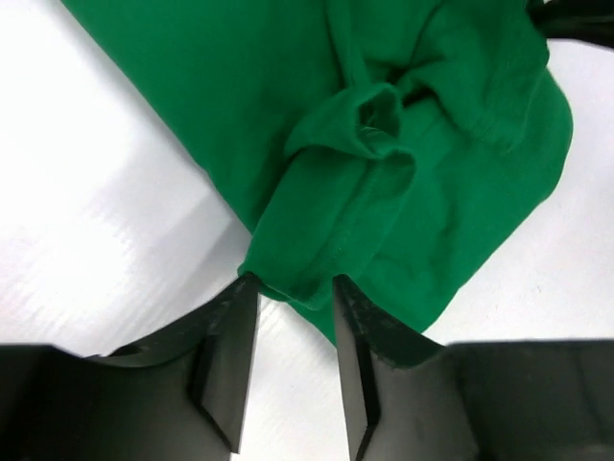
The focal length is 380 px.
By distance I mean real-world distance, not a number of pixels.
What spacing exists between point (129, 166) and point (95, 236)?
36mm

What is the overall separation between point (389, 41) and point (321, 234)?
0.10m

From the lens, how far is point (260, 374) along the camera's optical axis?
0.21 meters

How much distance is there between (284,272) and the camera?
15.6 cm

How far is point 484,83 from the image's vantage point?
17.9cm

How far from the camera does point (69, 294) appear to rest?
6.76 inches

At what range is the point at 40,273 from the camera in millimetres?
166

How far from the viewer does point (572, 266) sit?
0.29 m

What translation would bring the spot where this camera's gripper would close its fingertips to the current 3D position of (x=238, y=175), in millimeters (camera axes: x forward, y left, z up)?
(23, 27, 44)

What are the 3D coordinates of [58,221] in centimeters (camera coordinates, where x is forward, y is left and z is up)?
(16.4, 11.1, 0.6)

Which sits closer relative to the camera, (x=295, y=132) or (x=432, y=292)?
(x=295, y=132)

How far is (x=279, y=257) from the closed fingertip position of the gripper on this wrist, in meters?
0.01

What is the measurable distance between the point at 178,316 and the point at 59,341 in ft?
0.38

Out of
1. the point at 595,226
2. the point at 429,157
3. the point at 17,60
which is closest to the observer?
the point at 17,60

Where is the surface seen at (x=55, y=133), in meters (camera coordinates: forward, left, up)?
(0.156, 0.107, 0.043)

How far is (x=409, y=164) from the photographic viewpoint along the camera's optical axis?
161 mm

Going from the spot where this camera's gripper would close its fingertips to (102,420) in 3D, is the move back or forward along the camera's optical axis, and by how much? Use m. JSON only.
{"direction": "back", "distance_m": 0.086}

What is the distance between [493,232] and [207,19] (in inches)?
7.14

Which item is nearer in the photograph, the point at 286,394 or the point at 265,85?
the point at 265,85

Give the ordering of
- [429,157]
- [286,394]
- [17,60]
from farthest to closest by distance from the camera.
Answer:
[286,394] > [429,157] > [17,60]

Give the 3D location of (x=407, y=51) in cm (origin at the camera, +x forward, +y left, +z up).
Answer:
(18.1, -4.7, 9.0)

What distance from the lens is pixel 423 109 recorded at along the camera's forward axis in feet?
0.60

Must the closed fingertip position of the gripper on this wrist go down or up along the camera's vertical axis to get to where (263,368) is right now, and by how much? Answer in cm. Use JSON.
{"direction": "down", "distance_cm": 6.0}

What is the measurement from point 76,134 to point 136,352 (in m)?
0.13

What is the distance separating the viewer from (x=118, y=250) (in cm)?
17.5

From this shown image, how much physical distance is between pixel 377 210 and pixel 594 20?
0.389ft

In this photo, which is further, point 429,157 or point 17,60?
point 429,157
